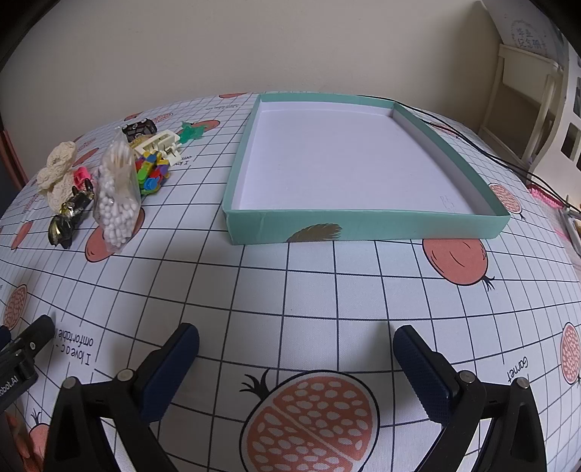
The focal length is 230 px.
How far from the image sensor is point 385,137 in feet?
0.890

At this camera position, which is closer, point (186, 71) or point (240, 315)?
point (240, 315)

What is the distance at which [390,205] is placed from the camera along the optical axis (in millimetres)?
177

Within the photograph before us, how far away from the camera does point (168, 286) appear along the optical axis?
0.131 metres

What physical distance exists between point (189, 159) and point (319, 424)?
0.269m

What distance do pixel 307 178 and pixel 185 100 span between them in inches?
19.29

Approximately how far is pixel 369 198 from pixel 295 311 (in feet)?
0.370

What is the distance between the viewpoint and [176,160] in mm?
237

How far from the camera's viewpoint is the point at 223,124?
0.310m

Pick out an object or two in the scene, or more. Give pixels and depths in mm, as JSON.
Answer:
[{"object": "gridded tablecloth", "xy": [309, 287], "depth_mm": 130}, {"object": "teal box", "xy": [366, 225], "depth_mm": 140}]

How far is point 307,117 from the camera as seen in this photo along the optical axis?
30.9cm

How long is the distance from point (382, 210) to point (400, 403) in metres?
0.108

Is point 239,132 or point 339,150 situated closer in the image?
point 339,150

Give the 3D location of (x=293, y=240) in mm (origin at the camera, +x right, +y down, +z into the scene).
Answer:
(2, 3, 150)

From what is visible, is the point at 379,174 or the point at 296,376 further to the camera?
the point at 379,174

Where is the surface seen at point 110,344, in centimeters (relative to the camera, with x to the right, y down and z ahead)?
(-11.3, 6.3, 10.1)

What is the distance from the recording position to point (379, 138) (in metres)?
0.268

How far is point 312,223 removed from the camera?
137 millimetres
